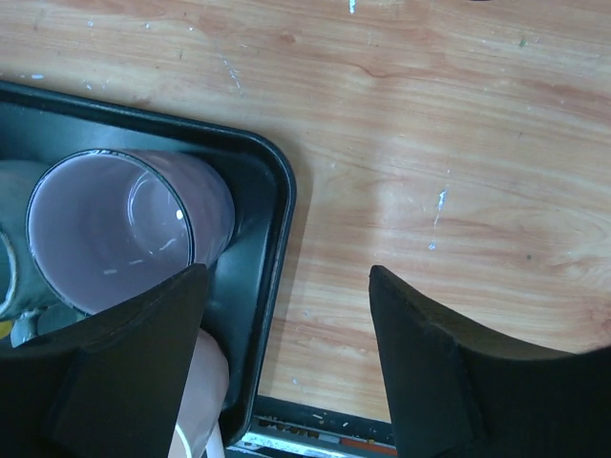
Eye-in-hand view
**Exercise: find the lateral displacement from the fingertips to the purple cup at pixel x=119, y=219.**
Left 11.6 cm

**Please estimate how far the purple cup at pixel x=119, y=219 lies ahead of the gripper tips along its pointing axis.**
~8.2 cm

